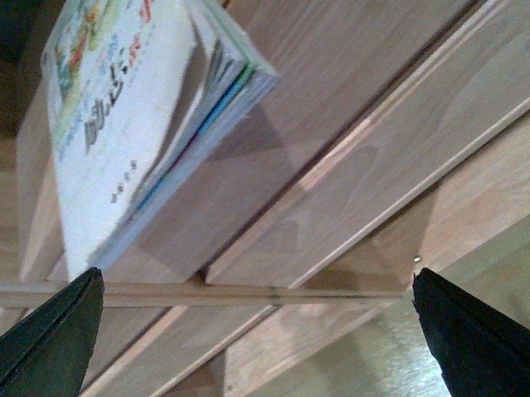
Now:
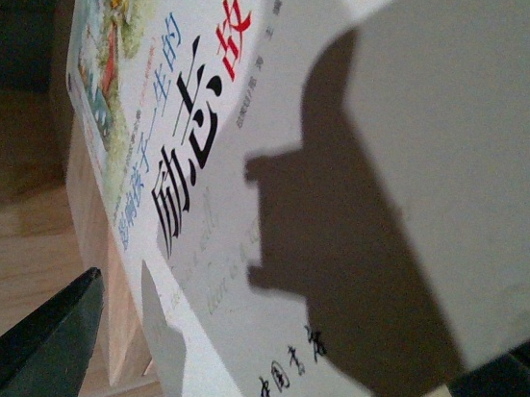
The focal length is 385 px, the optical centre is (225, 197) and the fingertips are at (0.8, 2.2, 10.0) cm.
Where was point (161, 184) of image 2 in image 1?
[90, 118]
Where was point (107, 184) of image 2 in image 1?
[57, 123]
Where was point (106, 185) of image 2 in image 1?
[56, 124]
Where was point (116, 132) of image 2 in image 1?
[72, 91]
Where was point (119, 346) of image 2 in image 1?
[36, 245]
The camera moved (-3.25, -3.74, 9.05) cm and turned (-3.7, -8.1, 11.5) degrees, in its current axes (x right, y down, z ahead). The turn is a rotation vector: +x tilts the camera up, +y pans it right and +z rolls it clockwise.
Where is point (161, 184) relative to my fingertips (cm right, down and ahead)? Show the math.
In image 1: (90, 118)
Lens distortion: small
With the camera's turn undone = (90, 118) rotated by (3.7, 8.1, -11.5) degrees = (132, 118)
Parallax in y = 118 - 184 = -66 px
Pixels from centre = 118 - 197 = -79 px
Depth = (focal length · move down - pixels from centre · move ahead) / parallax = (385 · (-3.74) - (-79) · 9.05) / (-66) = (-1439.9 - (-714.95)) / (-66) = -724.95 / (-66) = 11.0 cm
Right of the camera = (x - centre x) · depth / focal length = (161 - 225) · 11.0 / 385 = -1.8 cm
Down from the camera = (y - centre y) · depth / focal length = (184 - 197) · 11.0 / 385 = -0.4 cm
From the fingertips = (right, down, depth) - fingertips = (-1.8, -0.4, 11.0) - (0.8, 2.2, 10.0) = (-2.6, -2.6, 1.0) cm
Between the fingers? no
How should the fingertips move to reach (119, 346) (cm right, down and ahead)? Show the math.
In image 1: (36, 245)
Lens distortion: small
With the camera's turn undone = (36, 245) rotated by (3.7, 8.1, -11.5) degrees = (110, 247)
Parallax in y = 247 - 346 = -99 px
Pixels from centre = 247 - 197 = 50 px
Depth = (focal length · move down - pixels from centre · move ahead) / parallax = (385 · (-3.74) - 50 · 9.05) / (-99) = (-1439.9 - 452.5) / (-99) = -1892.4 / (-99) = 19.1 cm
Right of the camera = (x - centre x) · depth / focal length = (119 - 225) · 19.1 / 385 = -5.3 cm
Down from the camera = (y - centre y) · depth / focal length = (346 - 197) · 19.1 / 385 = 7.4 cm
From the fingertips = (right, down, depth) - fingertips = (-5.3, 7.4, 19.1) - (0.8, 2.2, 10.0) = (-6.1, 5.2, 9.1) cm
Between the fingers? no
